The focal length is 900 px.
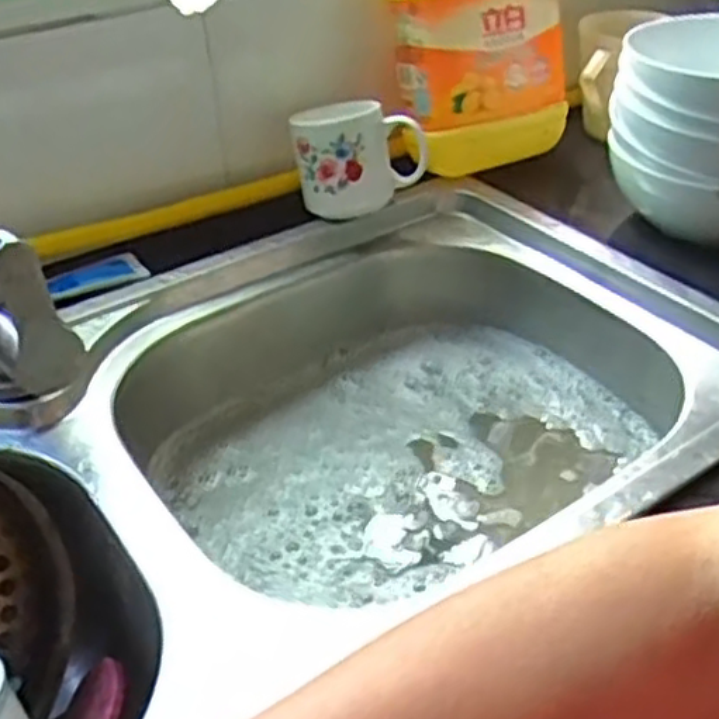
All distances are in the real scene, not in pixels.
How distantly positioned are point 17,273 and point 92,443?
0.116 m

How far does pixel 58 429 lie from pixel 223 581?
6.68 inches

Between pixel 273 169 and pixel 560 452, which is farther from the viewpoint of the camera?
pixel 273 169

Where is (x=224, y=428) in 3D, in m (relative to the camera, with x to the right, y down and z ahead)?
(-0.101, 0.051, 0.682)

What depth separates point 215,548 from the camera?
574 mm

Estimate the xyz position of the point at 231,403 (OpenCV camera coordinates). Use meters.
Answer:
(-0.097, 0.033, 0.685)

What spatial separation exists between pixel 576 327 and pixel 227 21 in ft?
1.133

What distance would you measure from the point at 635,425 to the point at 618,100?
0.236 metres

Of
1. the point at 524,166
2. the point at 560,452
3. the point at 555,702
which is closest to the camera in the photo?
the point at 555,702

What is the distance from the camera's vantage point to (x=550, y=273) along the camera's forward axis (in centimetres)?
67.0

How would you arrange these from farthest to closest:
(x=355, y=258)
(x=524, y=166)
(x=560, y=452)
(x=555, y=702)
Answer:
(x=524, y=166) > (x=355, y=258) > (x=560, y=452) > (x=555, y=702)

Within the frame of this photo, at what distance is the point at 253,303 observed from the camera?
0.675 meters

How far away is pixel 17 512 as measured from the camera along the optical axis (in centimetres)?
54.3

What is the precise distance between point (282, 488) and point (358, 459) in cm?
5.5

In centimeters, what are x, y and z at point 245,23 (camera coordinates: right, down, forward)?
(-8.7, -25.6, 67.4)

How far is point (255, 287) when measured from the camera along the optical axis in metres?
0.673

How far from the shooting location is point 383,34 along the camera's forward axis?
72.5cm

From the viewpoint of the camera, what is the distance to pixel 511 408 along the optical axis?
2.157 ft

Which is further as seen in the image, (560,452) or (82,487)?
(560,452)

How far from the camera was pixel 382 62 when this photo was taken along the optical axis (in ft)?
2.414

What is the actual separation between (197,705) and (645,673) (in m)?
0.218

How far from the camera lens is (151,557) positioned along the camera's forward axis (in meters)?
0.463

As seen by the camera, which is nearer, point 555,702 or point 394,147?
point 555,702
